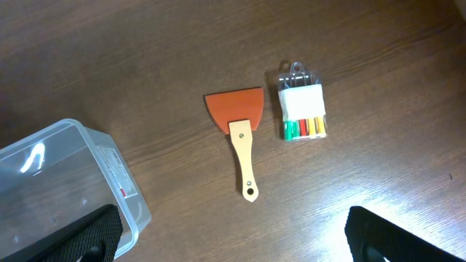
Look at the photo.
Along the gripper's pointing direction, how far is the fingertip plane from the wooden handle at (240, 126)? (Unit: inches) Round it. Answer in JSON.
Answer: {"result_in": 11}
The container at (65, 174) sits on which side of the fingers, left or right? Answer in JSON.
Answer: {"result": "left"}
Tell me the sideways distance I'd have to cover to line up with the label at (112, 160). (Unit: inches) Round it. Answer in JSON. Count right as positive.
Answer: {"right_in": -7}
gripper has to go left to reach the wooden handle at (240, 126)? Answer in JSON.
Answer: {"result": false}
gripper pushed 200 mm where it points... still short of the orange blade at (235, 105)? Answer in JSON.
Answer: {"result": true}
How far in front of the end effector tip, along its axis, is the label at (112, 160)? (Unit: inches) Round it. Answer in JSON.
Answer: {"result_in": 9}
